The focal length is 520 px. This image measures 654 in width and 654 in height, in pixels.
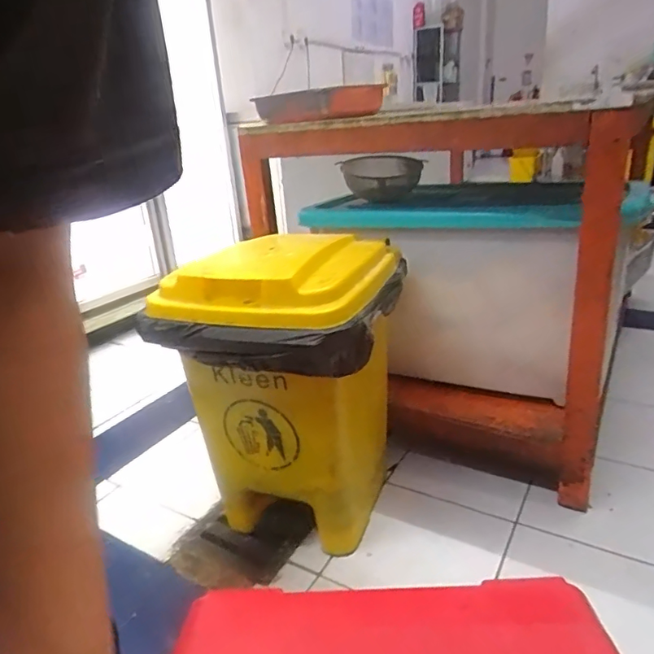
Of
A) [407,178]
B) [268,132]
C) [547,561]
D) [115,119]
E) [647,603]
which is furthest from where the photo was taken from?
[407,178]

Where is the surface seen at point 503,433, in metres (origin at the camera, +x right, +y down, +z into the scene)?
(0.409, 0.245, 1.194)

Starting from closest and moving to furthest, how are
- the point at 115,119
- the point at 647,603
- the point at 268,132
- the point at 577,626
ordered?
the point at 115,119
the point at 577,626
the point at 647,603
the point at 268,132

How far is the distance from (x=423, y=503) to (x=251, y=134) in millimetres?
975

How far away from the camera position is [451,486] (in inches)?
48.58

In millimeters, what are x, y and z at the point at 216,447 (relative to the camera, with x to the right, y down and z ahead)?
(-218, 239, 1023)

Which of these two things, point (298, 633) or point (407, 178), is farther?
point (407, 178)

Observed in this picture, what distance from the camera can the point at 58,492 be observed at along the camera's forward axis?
23.1 cm

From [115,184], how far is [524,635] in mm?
609

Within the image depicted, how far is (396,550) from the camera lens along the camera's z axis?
1071 millimetres

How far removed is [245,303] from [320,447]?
0.301 m

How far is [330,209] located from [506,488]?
803 millimetres

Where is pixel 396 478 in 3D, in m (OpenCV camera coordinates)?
(0.173, 0.378, 1.285)

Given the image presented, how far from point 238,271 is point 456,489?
765mm

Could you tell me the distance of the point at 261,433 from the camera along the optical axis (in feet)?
3.171

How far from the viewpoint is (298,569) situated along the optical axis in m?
1.055

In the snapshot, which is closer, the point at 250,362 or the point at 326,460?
the point at 250,362

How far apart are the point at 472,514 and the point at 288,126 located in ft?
3.212

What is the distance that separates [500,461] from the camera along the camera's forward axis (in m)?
1.239

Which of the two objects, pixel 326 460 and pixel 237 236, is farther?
pixel 237 236

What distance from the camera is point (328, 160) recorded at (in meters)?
1.296

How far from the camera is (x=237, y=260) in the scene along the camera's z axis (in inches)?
52.99

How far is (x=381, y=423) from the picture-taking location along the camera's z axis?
1159mm
